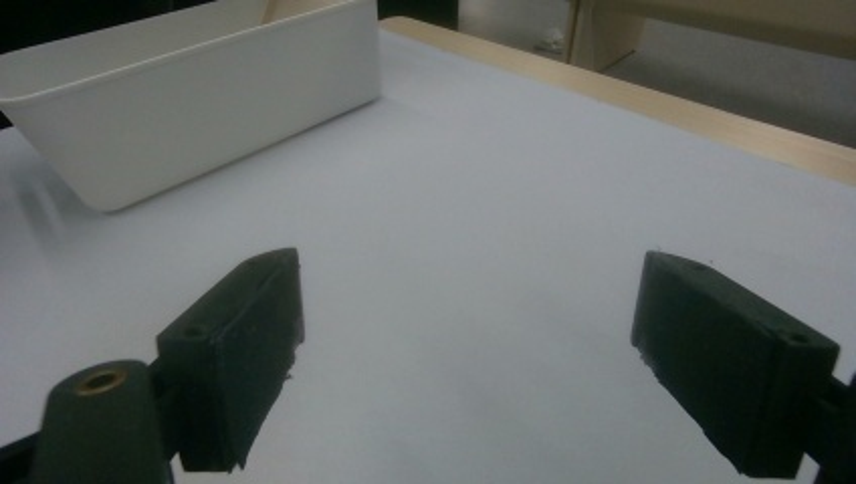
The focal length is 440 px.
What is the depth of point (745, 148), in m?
0.355
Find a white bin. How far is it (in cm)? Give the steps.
Location: (144, 99)
Edge pixels: (29, 139), (376, 52)
Apparent size = sqrt((376 - 29)^2 + (139 - 52)^2) = 358 px
Physical size ≈ 25.5 cm
Distance from the camera = focal length * physical size / apparent size = 440 * 25.5 / 358 = 31.3 cm
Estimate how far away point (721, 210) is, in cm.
27.8
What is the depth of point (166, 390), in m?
0.063
